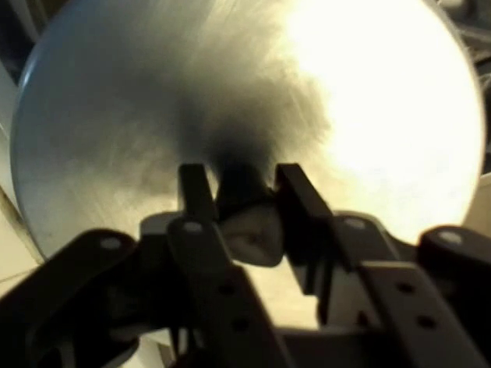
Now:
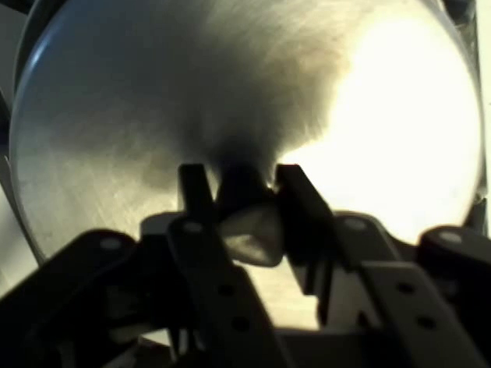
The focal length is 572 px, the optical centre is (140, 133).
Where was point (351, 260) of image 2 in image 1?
on the gripper
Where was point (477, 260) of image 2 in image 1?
on the gripper
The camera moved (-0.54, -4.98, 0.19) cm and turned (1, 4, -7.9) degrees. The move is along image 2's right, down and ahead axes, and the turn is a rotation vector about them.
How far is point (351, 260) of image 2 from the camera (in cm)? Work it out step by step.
In image 1: it moves with the camera, so can't triangulate
Estimated depth: about 11.0 cm
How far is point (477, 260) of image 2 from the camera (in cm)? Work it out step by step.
In image 1: it moves with the camera, so can't triangulate
Estimated depth: about 11.2 cm
